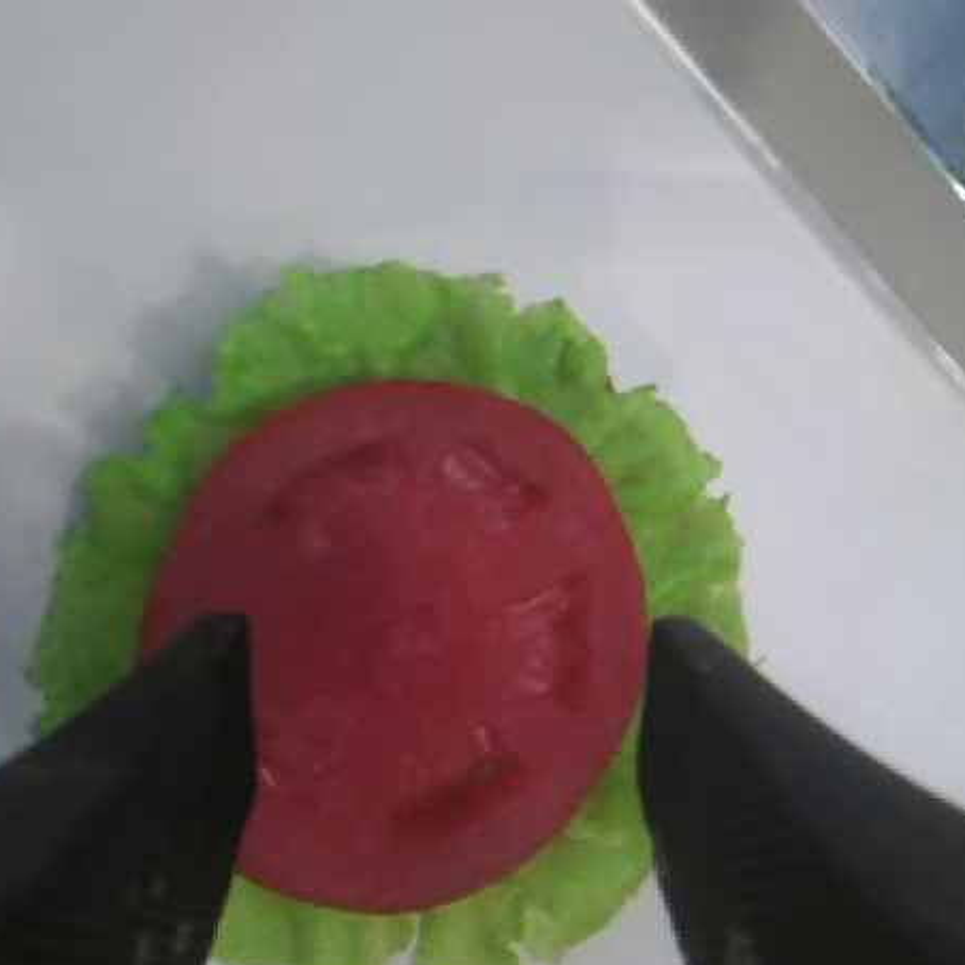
**Find the left/right offset of the frilly green lettuce leaf located at <325, 331> relative to the tips of the gripper.**
Left 2.0 centimetres

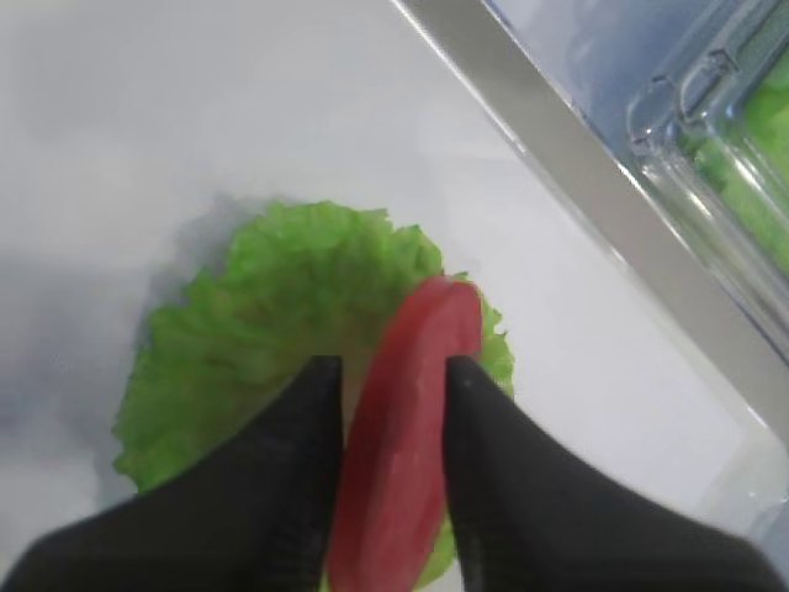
**Find the left/right offset of the red tomato slice located at <390, 498> relative to the tips of the gripper.**
Left 0.1 centimetres

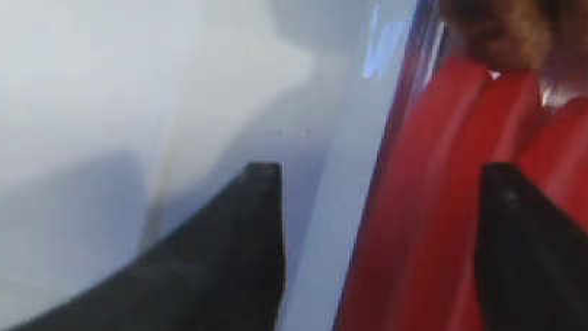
**Find the left/right offset of the red tomato slice located at <421, 149> relative to the tips of the gripper.**
Right 0.7 centimetres

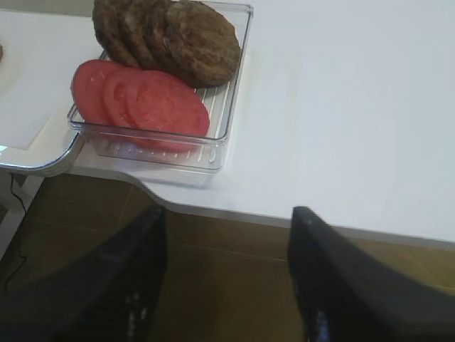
**Find the left/right offset of the red tomato slice located at <90, 75> relative to the tips of the gripper.**
Left 11.5 centimetres

